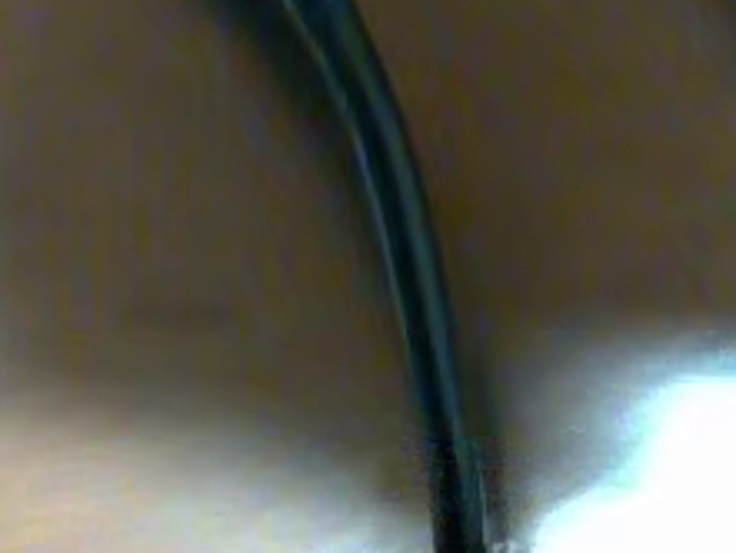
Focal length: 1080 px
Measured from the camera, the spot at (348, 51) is 4 inches away.
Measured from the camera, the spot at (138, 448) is 5 inches away.
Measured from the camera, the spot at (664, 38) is 4 inches away.
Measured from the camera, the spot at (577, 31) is 4 inches away.
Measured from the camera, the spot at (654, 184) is 4 inches away.
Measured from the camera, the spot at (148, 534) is 5 inches away.
